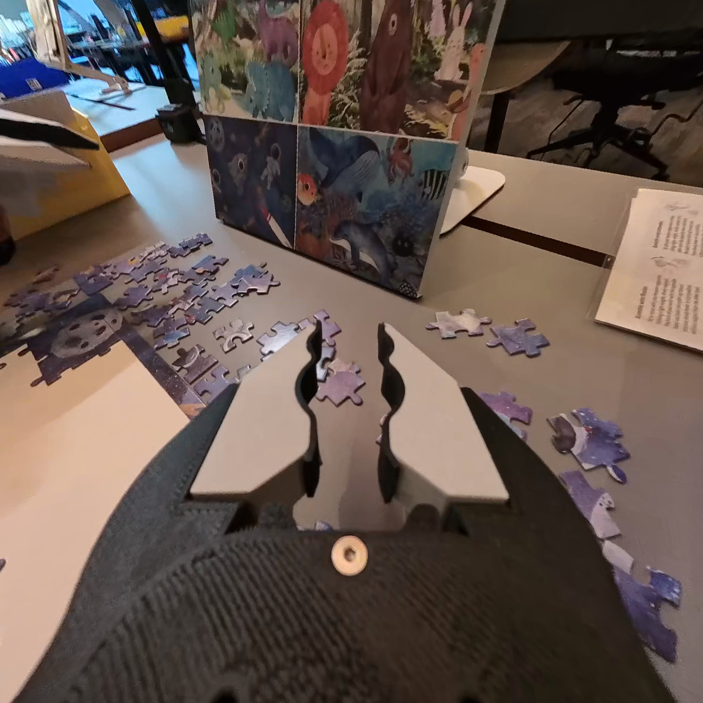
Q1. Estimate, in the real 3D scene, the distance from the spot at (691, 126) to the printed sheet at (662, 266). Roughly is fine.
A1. Best guess: 286 centimeters.

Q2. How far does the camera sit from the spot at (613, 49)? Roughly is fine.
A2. Its depth is about 140 centimeters.

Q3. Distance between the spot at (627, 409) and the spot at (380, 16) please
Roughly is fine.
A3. About 29 centimeters apart.

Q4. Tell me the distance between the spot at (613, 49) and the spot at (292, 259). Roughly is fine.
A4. Around 217 centimeters.

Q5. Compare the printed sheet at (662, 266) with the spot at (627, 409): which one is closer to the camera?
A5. It's the spot at (627, 409).

